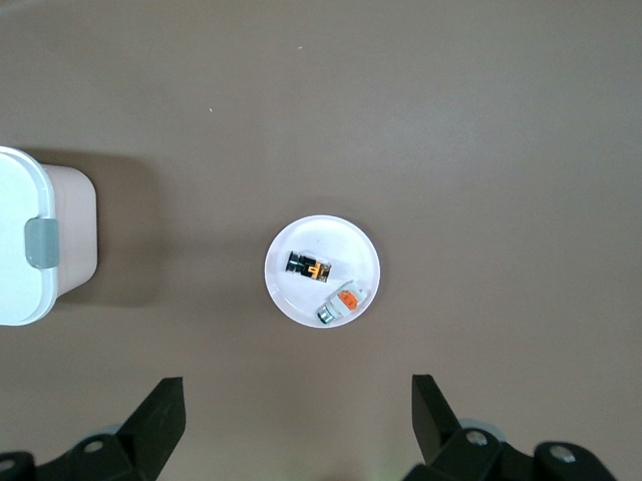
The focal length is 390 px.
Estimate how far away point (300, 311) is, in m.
0.644
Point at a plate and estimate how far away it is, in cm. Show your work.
Location: (331, 239)
Opposite edges: (265, 272), (379, 272)
Apparent span = 379 − 265 = 114 px
True span ≈ 18.4 cm
Distance from the camera = focal length × true span ÷ apparent span = 390 × 18.4 ÷ 114 = 62.9 cm
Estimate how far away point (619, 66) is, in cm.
56.0
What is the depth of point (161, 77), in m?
0.603
